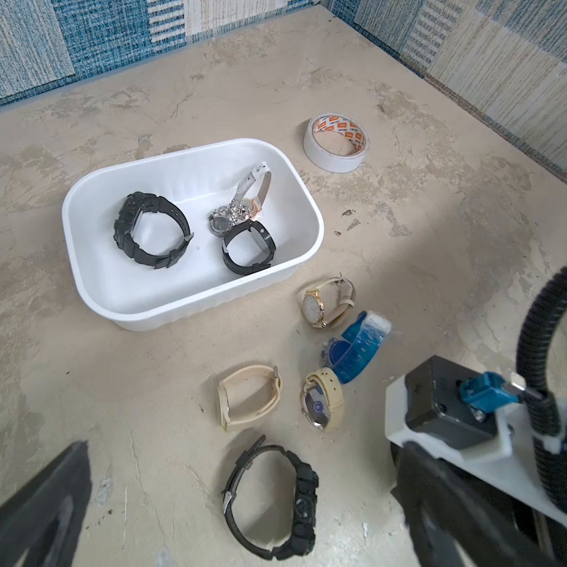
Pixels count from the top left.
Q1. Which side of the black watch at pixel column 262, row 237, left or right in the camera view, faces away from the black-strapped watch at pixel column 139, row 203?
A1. Right.

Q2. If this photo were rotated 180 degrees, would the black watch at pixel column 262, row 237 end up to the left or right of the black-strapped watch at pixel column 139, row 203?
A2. Left.

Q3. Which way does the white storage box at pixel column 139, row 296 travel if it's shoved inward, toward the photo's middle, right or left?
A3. Right.

